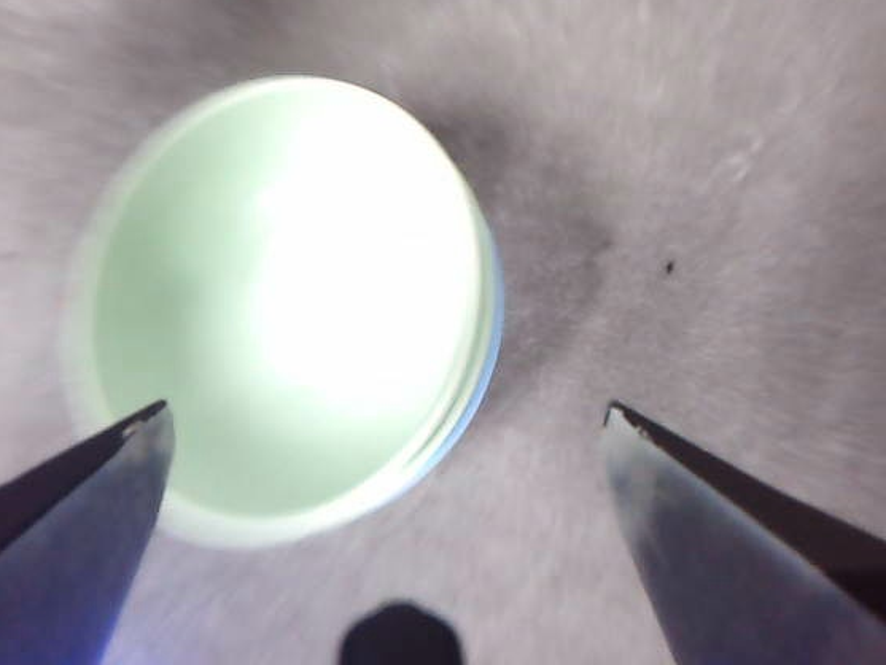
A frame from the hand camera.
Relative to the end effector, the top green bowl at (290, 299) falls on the left.
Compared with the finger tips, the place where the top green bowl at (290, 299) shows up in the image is higher.
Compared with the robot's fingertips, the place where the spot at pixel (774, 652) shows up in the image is lower.
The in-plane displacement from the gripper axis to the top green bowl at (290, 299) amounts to 41 mm to the left and 42 mm down.
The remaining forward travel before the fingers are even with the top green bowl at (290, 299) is 157 mm.
